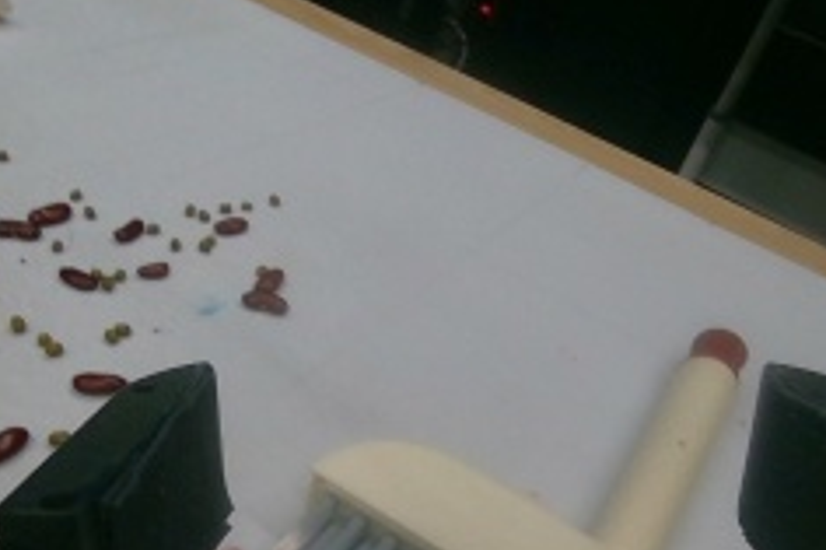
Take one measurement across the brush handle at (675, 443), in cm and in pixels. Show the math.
Real size ≈ 2.1 cm
Endpoints: (645, 429), (705, 458)
Apparent size = √((705 - 645)² + (458 - 429)²) = 67 px
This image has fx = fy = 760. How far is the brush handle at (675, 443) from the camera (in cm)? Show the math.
Distance from the camera = focal length · real size / apparent size = 760 · 2.1 / 67 = 23.8 cm
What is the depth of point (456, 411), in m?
0.263
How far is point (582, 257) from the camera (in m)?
0.367
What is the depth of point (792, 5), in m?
1.427
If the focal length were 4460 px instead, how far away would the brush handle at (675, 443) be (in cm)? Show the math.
Distance from the camera = focal length · real size / apparent size = 4460 · 2.1 / 67 = 139.8 cm
